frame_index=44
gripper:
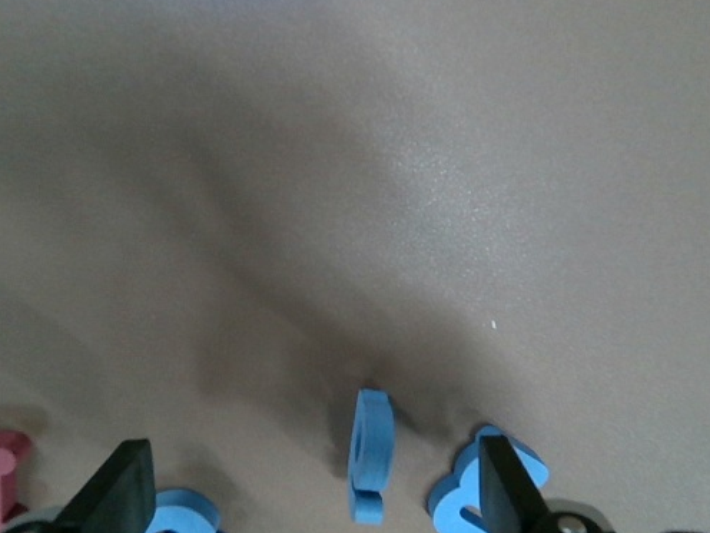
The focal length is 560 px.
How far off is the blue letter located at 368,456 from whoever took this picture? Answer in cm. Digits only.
14.7

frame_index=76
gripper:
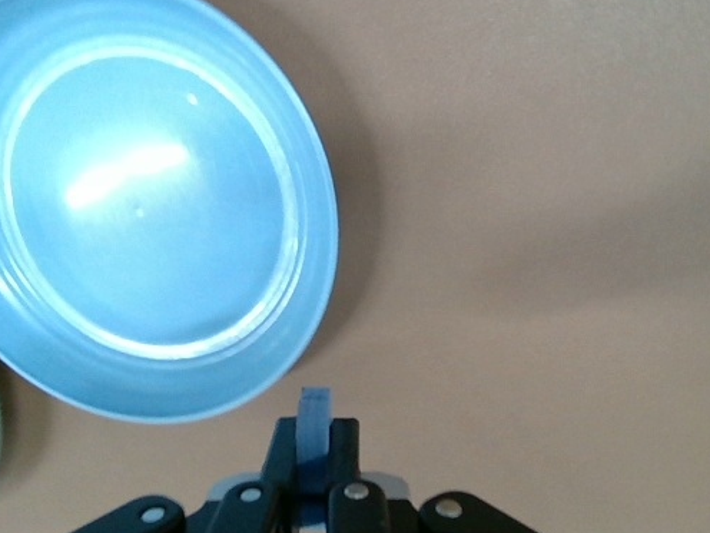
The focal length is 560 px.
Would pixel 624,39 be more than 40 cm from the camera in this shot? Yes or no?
No

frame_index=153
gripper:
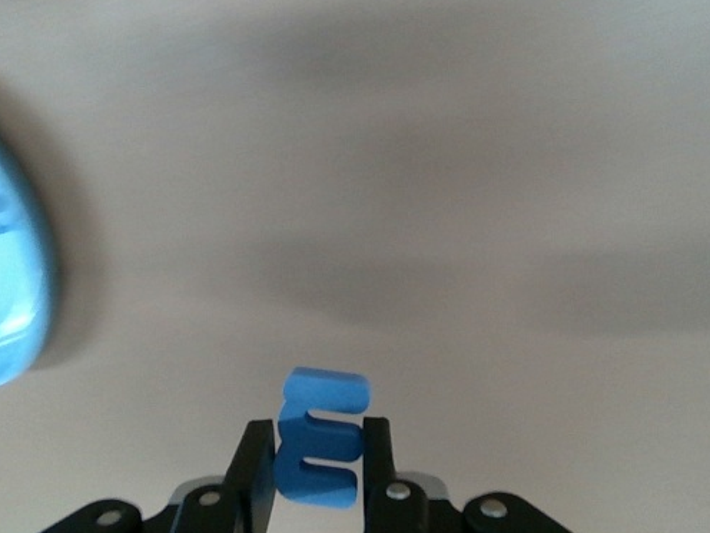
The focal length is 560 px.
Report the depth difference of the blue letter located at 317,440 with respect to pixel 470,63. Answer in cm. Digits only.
-5.1

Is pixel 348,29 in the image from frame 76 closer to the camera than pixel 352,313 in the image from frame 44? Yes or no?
No

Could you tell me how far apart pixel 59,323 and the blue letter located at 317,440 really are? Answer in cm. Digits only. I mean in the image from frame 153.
23.1

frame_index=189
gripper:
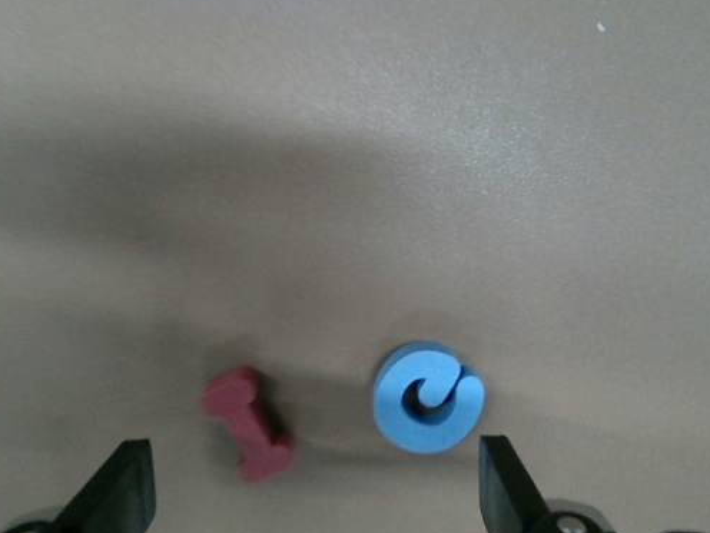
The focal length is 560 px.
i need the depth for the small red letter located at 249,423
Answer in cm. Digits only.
16.3

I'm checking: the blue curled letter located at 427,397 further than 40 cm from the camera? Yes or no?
No

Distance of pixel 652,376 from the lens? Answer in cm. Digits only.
17.4

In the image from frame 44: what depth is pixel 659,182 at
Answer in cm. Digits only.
15.5

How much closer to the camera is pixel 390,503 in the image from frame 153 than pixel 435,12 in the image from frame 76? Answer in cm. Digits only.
9.4

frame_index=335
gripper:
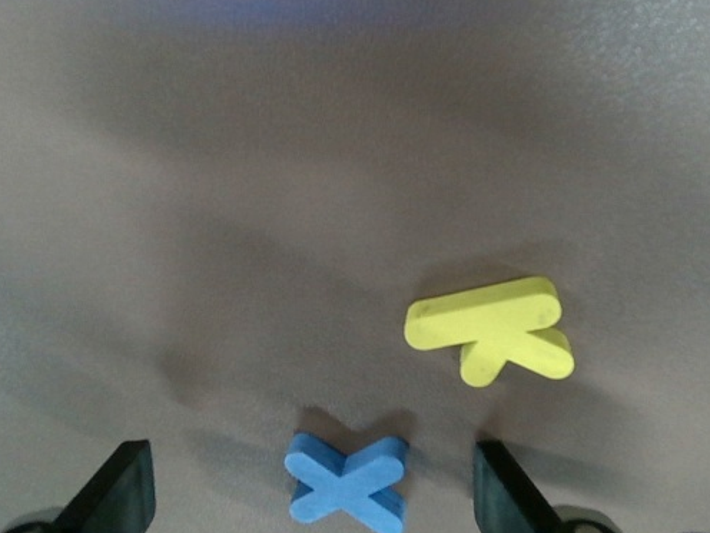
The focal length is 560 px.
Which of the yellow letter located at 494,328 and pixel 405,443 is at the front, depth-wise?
yellow letter located at 494,328

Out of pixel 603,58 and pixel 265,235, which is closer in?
pixel 603,58

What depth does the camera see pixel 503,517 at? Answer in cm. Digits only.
12.7

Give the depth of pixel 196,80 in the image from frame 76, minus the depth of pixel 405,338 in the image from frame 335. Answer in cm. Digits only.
10.8

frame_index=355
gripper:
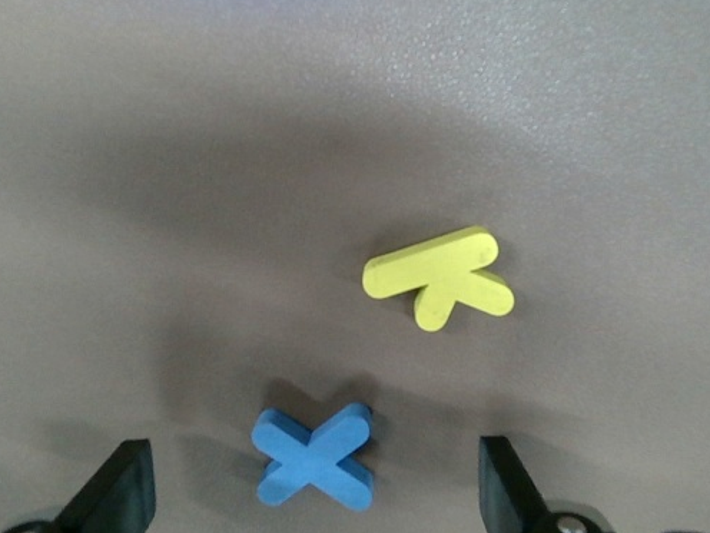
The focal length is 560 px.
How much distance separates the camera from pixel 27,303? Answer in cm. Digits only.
14.7

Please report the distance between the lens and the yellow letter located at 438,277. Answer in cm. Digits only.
13.2

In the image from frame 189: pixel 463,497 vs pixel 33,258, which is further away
pixel 463,497

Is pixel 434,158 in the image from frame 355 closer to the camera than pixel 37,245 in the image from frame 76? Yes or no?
Yes

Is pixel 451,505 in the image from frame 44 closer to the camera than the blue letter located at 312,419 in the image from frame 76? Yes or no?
No

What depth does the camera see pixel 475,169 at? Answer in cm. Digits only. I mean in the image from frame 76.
22.7

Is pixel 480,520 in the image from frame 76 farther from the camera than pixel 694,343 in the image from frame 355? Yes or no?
No

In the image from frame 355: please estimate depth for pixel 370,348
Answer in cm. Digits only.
14.6

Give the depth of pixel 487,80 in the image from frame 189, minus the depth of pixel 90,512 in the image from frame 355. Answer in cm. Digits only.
3.6

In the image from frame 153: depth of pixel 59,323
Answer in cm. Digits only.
31.4

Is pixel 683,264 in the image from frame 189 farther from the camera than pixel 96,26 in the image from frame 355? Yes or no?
Yes

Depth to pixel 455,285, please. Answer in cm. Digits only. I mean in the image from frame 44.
15.9

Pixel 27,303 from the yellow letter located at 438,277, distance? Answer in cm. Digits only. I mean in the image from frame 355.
10.8

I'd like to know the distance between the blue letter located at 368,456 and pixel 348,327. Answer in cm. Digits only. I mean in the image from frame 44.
3.5

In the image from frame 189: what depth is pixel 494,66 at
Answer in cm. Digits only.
15.2

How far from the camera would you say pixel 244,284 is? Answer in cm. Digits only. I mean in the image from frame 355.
14.3

